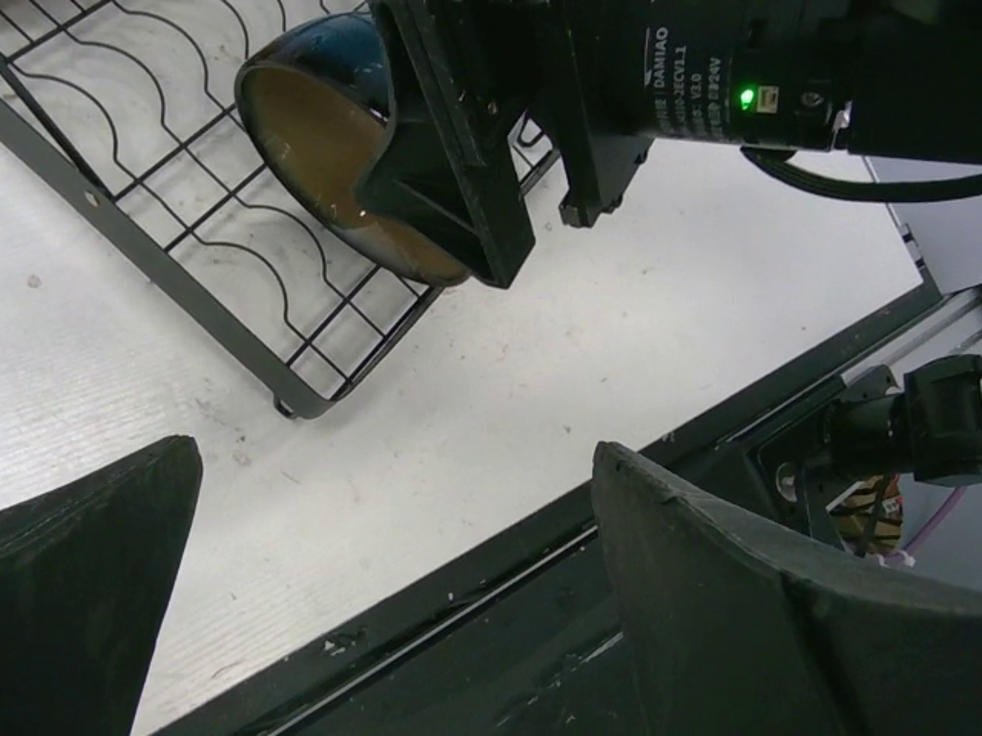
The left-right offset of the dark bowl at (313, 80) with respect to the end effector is 32 millimetres to the left.
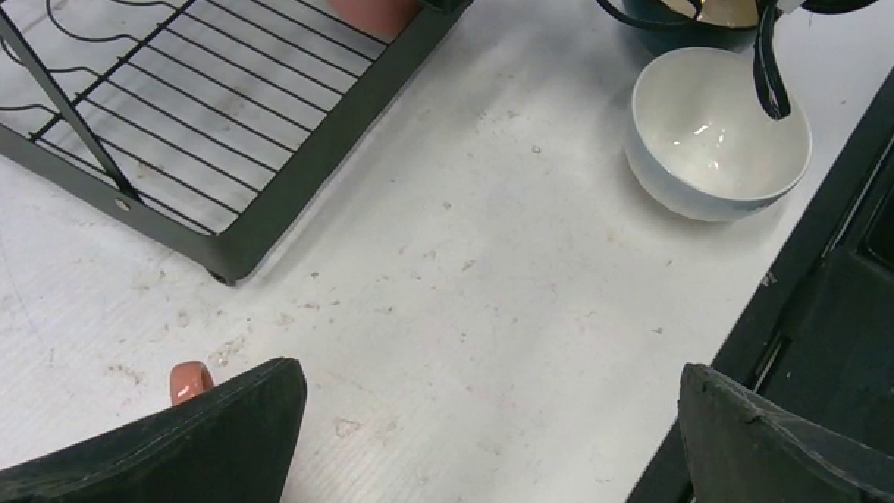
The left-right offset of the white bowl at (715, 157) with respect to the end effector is 143 millimetres to the right.
